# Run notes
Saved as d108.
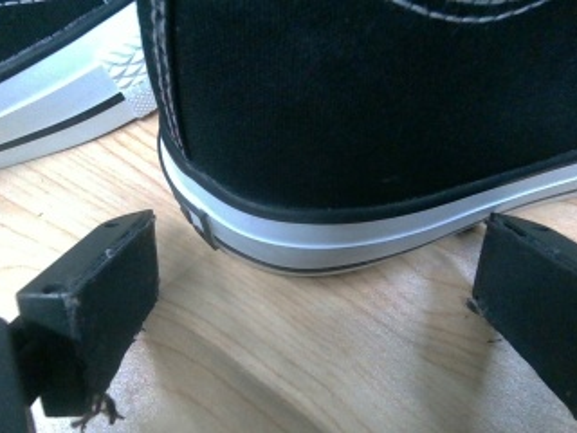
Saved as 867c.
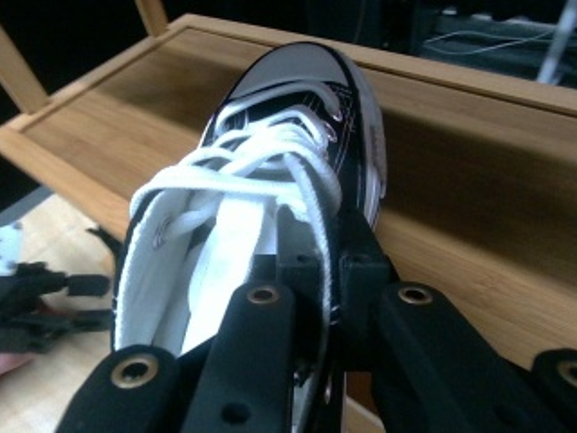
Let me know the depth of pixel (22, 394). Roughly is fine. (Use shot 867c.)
0.36 m.
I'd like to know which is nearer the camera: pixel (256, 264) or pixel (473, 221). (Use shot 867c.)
Pixel (256, 264).
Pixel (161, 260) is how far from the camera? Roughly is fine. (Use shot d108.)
0.11 m.
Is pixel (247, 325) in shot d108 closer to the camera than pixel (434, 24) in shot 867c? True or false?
True.
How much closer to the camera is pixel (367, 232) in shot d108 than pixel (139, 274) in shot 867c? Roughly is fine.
0.03 m.
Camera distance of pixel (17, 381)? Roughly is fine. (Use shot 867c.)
0.37 m.
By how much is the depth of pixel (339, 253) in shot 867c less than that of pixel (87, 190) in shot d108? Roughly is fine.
0.03 m.
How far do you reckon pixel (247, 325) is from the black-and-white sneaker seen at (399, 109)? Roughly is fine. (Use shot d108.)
0.06 m.
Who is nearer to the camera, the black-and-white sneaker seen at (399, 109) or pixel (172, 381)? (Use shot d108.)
The black-and-white sneaker seen at (399, 109).
